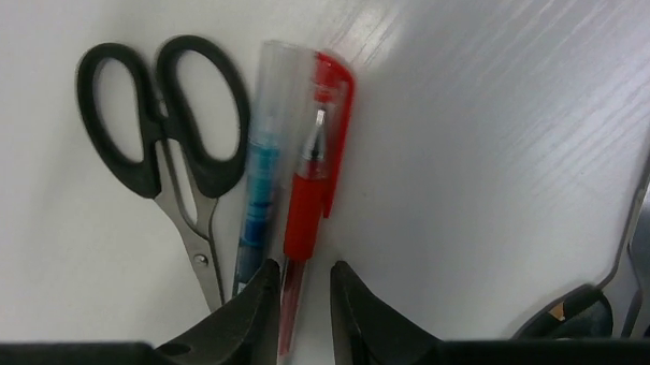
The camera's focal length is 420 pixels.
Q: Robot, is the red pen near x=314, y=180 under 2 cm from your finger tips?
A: no
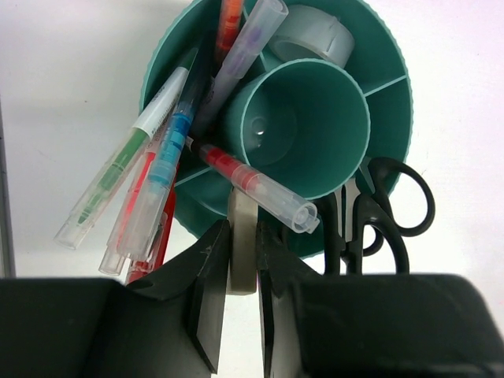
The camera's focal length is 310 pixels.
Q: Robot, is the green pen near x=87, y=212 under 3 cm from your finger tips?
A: no
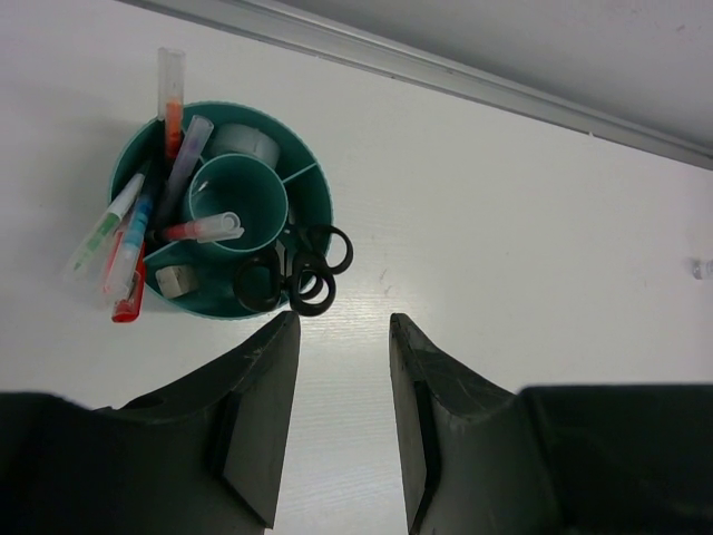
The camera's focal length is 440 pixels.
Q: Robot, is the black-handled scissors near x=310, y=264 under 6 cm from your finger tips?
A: no
